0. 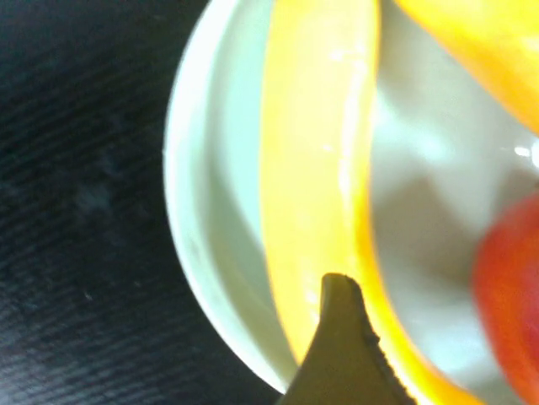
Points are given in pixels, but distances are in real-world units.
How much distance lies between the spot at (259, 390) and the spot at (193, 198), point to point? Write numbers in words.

nine centimetres

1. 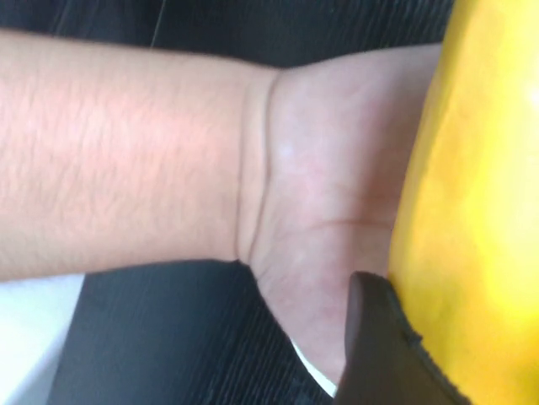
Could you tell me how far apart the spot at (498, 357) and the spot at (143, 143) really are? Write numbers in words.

eleven centimetres

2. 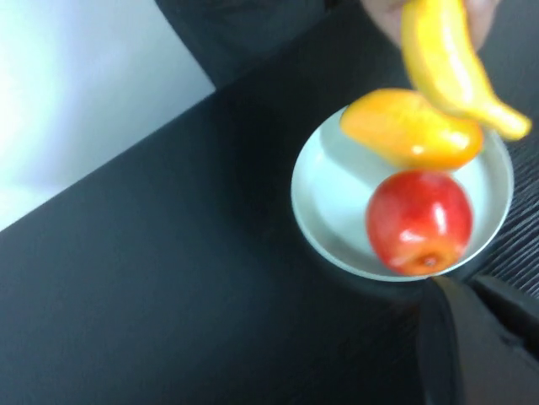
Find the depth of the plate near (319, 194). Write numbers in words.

fifty centimetres

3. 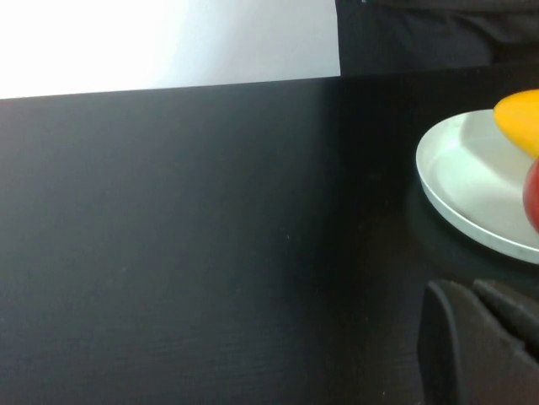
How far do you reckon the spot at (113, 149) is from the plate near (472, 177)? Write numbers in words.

thirty-two centimetres

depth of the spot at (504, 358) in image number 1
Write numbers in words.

ten centimetres

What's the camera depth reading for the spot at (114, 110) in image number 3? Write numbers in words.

fifty-four centimetres

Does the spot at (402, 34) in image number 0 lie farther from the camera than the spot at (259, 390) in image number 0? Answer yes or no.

no

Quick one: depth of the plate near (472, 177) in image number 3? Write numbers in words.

forty-three centimetres

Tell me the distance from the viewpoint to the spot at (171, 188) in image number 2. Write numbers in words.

fifty-six centimetres

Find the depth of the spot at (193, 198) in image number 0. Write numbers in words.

eighteen centimetres

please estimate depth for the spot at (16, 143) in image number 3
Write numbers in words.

fifty centimetres

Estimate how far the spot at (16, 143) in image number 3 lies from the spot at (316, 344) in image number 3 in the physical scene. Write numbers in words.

thirty-six centimetres

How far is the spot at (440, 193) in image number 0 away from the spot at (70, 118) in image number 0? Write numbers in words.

fourteen centimetres

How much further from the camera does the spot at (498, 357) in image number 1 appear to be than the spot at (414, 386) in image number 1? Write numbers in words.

three centimetres

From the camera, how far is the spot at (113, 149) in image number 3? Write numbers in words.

forty-nine centimetres

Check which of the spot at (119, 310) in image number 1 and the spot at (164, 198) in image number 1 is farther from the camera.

the spot at (119, 310) in image number 1

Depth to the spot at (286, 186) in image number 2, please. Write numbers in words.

fifty-two centimetres

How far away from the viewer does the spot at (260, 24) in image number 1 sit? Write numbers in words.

thirty-four centimetres

